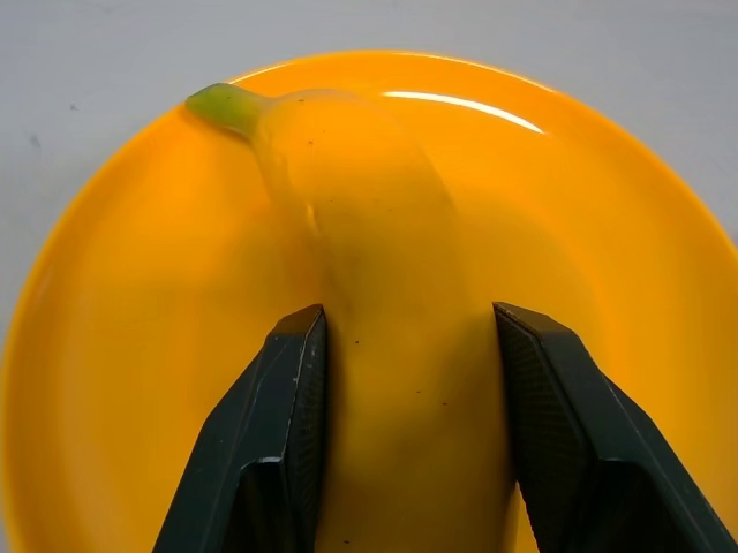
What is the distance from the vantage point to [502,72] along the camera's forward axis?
156 mm

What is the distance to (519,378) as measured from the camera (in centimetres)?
7.9

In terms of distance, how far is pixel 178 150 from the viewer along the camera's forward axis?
0.457 ft

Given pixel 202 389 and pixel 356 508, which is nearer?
pixel 356 508

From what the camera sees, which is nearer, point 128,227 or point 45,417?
point 45,417

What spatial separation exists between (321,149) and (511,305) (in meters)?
0.057

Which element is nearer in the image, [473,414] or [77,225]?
[473,414]

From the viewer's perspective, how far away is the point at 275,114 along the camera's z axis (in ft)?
0.396

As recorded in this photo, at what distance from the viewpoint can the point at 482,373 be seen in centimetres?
8.7

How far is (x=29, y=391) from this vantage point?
0.099m

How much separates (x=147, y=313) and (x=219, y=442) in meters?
0.066

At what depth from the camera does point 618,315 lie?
134mm

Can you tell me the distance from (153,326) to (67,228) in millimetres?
33

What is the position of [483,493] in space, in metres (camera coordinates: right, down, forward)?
(0.020, 0.038, 0.079)

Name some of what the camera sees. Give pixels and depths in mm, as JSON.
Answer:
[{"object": "banana", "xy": [381, 346], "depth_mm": 85}]

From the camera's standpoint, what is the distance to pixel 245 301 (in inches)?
5.03

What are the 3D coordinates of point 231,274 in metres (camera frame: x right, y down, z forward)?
(-0.040, -0.001, 0.132)
